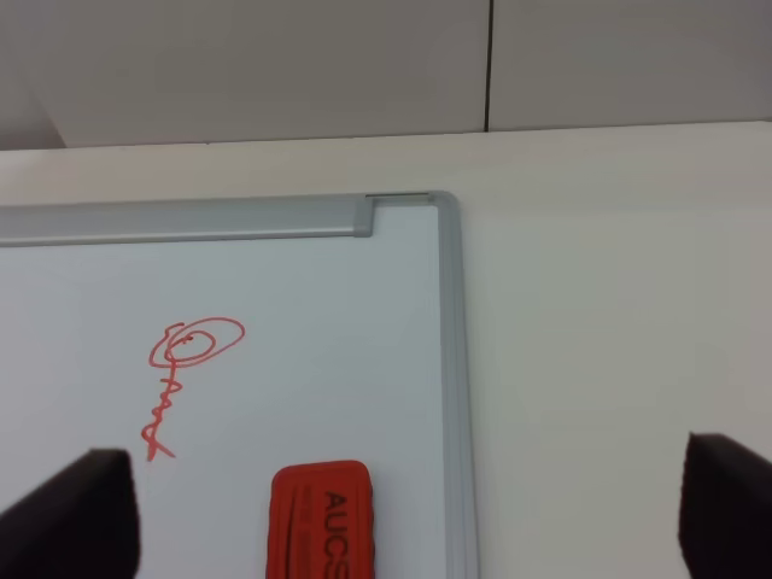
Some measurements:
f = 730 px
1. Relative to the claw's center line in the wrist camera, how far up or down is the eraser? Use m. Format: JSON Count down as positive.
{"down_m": 0.193}
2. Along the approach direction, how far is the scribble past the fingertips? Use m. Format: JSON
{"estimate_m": 0.351}
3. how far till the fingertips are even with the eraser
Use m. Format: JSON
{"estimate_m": 0.219}
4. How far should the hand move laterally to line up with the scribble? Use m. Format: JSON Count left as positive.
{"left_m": 0.126}
